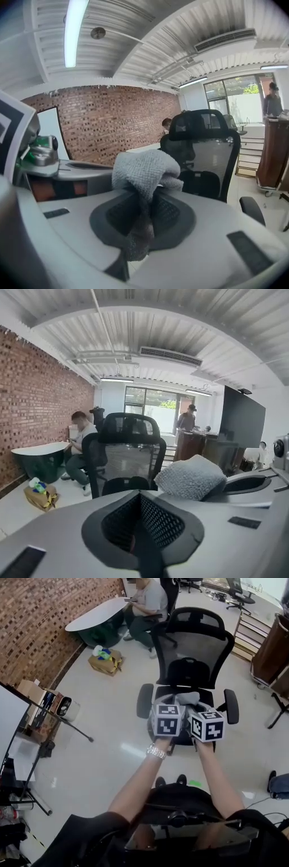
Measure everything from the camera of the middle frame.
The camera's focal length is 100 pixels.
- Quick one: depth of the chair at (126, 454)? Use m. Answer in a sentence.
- From the viewpoint of this photo, the chair at (126, 454) is 0.57 m away.
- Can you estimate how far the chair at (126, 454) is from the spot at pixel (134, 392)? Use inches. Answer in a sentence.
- The distance of the spot at pixel (134, 392) from the chair at (126, 454) is about 167 in.
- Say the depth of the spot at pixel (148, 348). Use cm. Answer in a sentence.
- From the lens, the spot at pixel (148, 348) is about 172 cm away.
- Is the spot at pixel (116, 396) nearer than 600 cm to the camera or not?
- yep
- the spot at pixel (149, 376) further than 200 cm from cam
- yep
